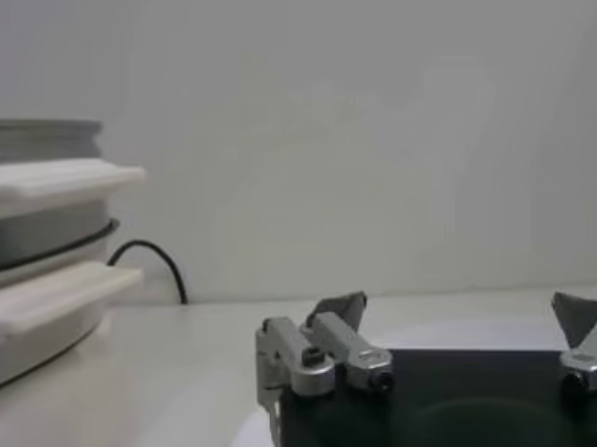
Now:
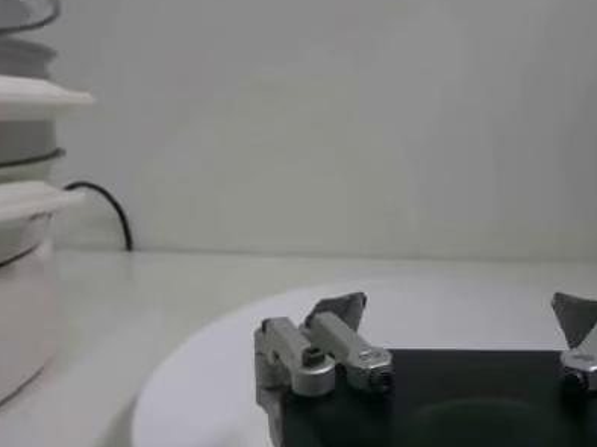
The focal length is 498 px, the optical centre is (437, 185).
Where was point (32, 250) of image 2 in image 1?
[93, 330]
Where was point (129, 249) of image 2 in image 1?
[183, 302]
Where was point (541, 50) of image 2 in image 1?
[585, 64]
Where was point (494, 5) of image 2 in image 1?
[531, 22]
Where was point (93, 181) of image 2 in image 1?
[144, 238]
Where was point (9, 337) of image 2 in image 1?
[76, 424]
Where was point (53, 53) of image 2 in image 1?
[99, 126]
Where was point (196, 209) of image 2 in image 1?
[245, 258]
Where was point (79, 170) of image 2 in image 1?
[129, 227]
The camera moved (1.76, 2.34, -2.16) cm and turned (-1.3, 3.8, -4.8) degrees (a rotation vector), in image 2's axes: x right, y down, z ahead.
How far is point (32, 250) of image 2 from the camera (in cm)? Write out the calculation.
Same point in image 1: (93, 330)
Lens distortion: small
With the camera's turn undone = (93, 330) rotated by (1.3, -3.8, 4.8) degrees = (33, 293)
Parallax in y = 293 - 250 = 43 px
Pixels from centre = 293 - 185 = 108 px
Depth = (focal length * move down - pixels from centre * move ahead) / parallax = (498 * 2.34 - 108 * (-2.16)) / 43 = (1165.32 - (-233.28)) / 43 = 1398.6 / 43 = 32.5 cm
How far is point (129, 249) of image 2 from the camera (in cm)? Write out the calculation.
Same point in image 1: (183, 302)
Lens distortion: small
With the camera's turn undone = (183, 302) rotated by (1.3, -3.8, 4.8) degrees = (132, 271)
Parallax in y = 271 - 249 = 22 px
Pixels from centre = 271 - 185 = 86 px
Depth = (focal length * move down - pixels from centre * move ahead) / parallax = (498 * 2.34 - 86 * (-2.16)) / 22 = (1165.32 - (-185.76)) / 22 = 1351.08 / 22 = 61.4 cm
